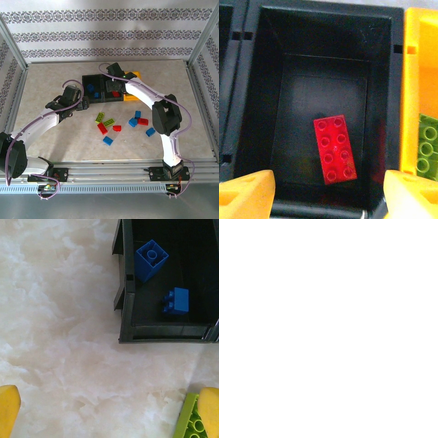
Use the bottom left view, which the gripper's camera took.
Should the arm shift up or down, in the image from its camera, to be aimed at the green lego at column 190, row 422?
=> Down.
State whether the green lego at column 190, row 422 appears left or right of the gripper.
=> Right.
Please estimate how far the green lego at column 190, row 422 lies ahead of the gripper tips along its pointing axis.
=> 0.069 m.
